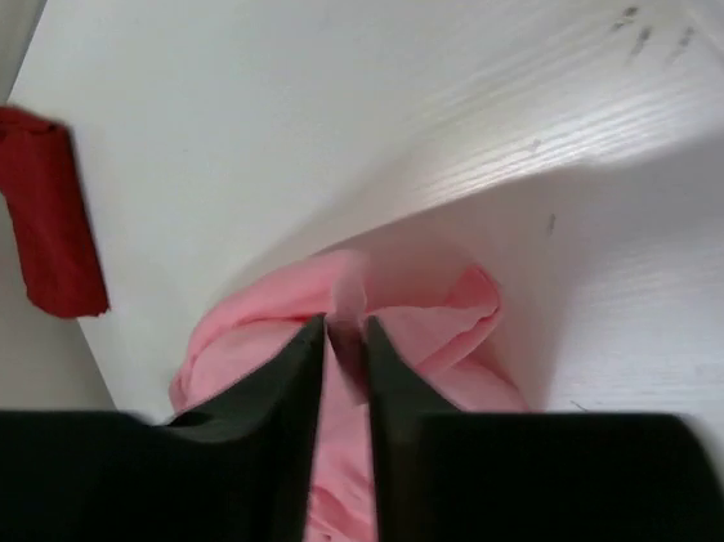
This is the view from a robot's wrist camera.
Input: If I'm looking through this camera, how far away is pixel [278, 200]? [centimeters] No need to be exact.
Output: roughly 35cm
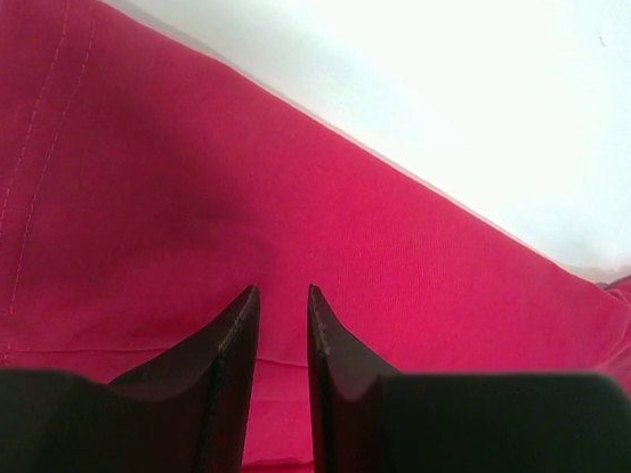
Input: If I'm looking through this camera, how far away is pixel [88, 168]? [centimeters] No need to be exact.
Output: roughly 12cm
